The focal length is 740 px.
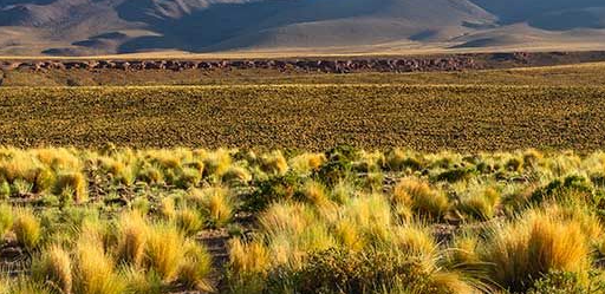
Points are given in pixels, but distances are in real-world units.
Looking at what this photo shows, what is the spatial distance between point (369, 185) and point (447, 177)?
6.62 feet

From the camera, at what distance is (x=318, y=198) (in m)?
10.7

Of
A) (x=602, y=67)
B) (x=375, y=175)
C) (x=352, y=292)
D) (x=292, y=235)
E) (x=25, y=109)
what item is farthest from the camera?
(x=602, y=67)

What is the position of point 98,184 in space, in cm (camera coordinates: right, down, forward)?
(-385, 70, 1479)

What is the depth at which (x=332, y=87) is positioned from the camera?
47374 millimetres

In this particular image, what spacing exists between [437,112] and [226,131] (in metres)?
10.8

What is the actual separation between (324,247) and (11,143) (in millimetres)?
22394

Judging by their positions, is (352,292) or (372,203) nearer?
(352,292)

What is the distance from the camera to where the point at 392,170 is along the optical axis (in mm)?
16631

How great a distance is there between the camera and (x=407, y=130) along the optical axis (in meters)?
28.4

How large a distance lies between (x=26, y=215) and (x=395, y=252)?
5.31 meters

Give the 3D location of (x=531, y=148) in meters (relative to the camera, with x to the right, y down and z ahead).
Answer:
(7.45, 0.05, 23.46)

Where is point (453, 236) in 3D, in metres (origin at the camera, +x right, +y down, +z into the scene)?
(1.72, 1.02, 8.36)

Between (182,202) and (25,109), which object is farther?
(25,109)

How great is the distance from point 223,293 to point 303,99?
34.9 m

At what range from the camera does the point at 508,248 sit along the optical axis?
6.15 meters

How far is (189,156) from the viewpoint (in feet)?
60.7

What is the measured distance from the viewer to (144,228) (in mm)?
7568

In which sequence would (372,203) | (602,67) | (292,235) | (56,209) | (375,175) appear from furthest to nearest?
(602,67)
(375,175)
(56,209)
(372,203)
(292,235)

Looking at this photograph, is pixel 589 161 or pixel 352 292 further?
pixel 589 161

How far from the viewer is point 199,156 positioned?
1886cm

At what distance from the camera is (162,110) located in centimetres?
3758

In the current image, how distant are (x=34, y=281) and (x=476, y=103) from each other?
113ft
